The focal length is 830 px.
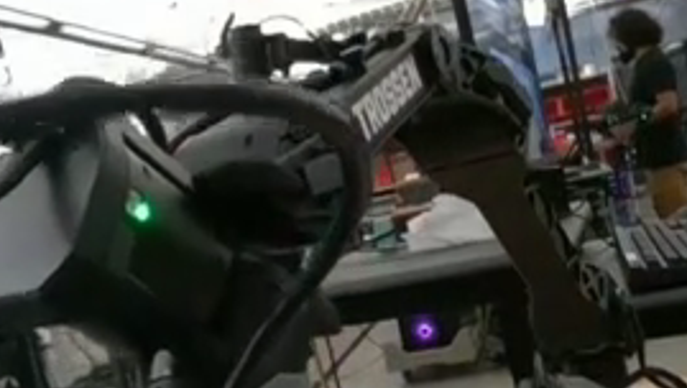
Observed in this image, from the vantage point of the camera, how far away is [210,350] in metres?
0.27

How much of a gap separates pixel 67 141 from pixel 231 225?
2.64 inches

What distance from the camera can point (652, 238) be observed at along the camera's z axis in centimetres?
123.9

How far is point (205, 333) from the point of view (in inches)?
10.49

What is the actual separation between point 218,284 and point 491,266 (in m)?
0.84

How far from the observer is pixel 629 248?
1.18 m

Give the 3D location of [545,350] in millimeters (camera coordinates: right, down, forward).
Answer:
(180, 140, 725)

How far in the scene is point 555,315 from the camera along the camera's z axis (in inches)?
27.36

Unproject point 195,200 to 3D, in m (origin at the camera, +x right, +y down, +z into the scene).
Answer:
(-0.050, 0.003, 0.280)

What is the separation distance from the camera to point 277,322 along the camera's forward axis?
0.27m

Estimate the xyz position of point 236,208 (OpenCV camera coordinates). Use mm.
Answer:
(-38, 5, 293)

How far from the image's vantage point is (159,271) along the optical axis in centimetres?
25.5

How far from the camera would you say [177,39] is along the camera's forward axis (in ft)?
16.06

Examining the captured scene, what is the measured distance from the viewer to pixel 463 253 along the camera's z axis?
117.5cm
